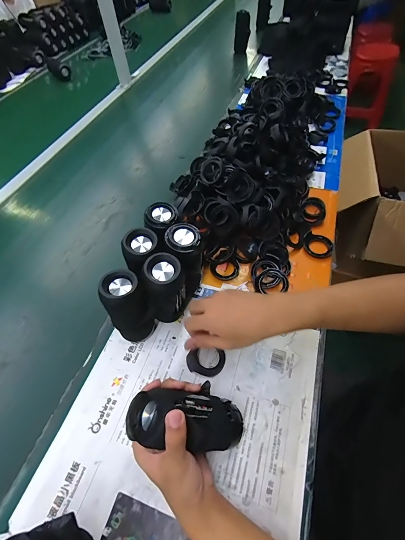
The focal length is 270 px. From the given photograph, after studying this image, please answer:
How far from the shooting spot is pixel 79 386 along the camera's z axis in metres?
0.47

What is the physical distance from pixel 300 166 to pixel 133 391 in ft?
2.25

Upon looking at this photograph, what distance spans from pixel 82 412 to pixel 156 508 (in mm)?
176

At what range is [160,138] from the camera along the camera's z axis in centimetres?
135.7

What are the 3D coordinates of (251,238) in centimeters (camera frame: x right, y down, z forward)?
(10.8, -6.9, 60.2)

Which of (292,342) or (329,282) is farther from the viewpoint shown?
(329,282)

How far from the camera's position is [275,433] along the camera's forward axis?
1.349 ft

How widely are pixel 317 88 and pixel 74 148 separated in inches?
44.04

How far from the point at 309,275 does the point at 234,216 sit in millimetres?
206

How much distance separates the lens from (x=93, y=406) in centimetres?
44.5

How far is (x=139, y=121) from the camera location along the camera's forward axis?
1332 millimetres

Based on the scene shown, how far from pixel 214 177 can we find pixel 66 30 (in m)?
1.70

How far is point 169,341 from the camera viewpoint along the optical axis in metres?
0.50

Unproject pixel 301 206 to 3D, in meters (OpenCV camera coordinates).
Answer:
(0.236, -0.150, 0.643)

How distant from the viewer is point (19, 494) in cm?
38.5

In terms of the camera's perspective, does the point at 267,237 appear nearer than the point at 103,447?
No

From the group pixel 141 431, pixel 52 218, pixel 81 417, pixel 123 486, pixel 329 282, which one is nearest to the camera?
pixel 141 431

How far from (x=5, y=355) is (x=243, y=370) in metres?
0.45

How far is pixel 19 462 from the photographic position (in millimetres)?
458

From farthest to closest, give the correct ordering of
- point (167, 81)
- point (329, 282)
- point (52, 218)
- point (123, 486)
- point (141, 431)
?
point (52, 218) > point (167, 81) > point (329, 282) > point (123, 486) > point (141, 431)

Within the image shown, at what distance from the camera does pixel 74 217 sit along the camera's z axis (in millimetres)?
1517

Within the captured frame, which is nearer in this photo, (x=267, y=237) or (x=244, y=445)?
(x=244, y=445)

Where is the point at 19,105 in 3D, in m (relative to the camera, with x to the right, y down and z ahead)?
(-0.872, -0.784, 1.293)
